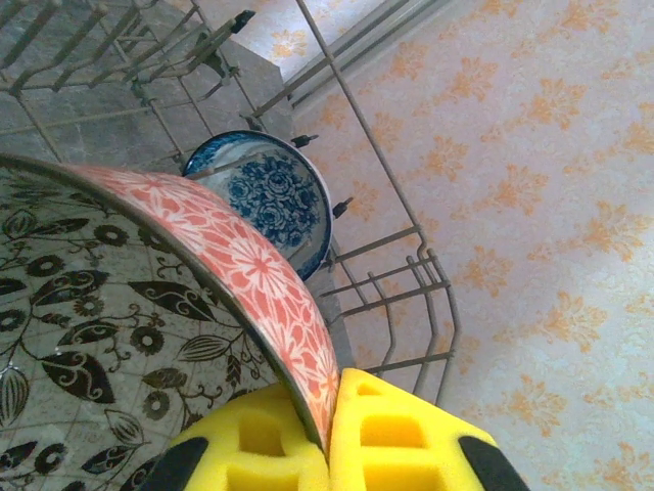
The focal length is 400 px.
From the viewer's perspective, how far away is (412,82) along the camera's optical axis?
0.508 meters

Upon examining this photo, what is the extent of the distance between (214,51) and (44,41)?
123 mm

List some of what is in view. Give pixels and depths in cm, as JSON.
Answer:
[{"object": "brown-pink bowl", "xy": [102, 307], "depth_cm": 12.5}, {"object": "blue-white bowl", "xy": [268, 196], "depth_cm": 32.0}]

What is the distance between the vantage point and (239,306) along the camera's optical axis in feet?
0.202

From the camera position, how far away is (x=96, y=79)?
26.8 centimetres

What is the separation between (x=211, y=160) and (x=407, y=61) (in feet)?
1.118

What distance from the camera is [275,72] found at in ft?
1.815

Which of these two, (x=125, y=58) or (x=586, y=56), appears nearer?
(x=125, y=58)

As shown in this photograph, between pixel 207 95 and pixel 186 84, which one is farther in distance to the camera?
pixel 186 84

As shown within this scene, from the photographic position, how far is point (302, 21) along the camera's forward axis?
50.4 centimetres

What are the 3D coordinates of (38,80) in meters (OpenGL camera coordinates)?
(-0.208, 0.115, -0.282)

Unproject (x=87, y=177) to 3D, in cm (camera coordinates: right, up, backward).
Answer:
(-3.9, 1.0, -6.4)

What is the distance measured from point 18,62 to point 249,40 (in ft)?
0.951

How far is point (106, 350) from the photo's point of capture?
0.421 ft

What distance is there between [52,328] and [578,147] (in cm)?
44.7

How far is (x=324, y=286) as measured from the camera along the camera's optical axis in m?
0.463

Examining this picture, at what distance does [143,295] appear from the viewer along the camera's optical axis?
0.124 m

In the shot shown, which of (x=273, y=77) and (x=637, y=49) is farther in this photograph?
(x=273, y=77)
